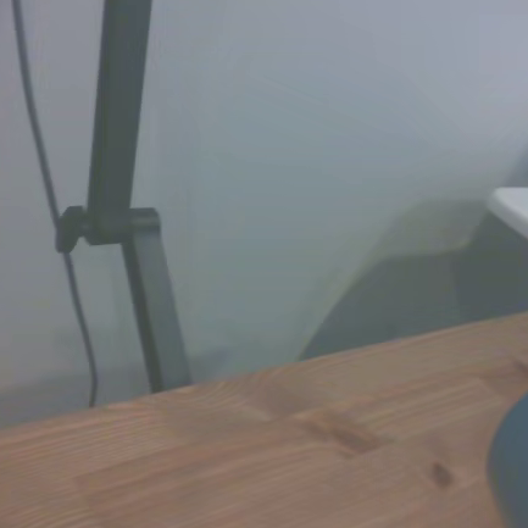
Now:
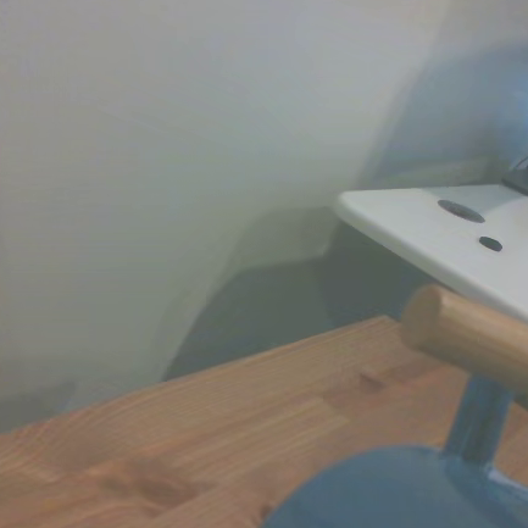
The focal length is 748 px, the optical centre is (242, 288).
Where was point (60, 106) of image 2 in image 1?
[253, 101]
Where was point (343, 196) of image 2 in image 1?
[497, 192]
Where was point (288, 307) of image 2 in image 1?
[424, 296]
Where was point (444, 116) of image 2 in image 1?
out of view
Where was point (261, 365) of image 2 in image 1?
[426, 344]
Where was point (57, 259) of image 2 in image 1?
[231, 235]
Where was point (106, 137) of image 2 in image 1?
[286, 129]
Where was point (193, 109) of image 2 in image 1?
[364, 105]
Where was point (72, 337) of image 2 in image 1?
[233, 306]
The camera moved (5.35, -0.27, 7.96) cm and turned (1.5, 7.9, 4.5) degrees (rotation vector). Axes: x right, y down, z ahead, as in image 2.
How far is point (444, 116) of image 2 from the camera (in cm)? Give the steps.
Same point in image 1: out of view, so can't triangulate
Depth by eye: about 117.8 cm
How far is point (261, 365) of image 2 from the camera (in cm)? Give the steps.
Same point in image 1: (426, 344)
Lens distortion: small
Corrected for the turn = (426, 344) rotated by (-1.5, -7.9, -4.5) degrees = (324, 352)
Shift in x = 324 - 261 = 63 px
Pixels from centre = 324 - 242 = 82 px
Depth = (focal length * move right - pixels from centre * move ahead) / shift = (748 * 5.35 - 82 * 7.96) / 63 = (4001.8 - 652.72) / 63 = 3349.08 / 63 = 53.2 cm
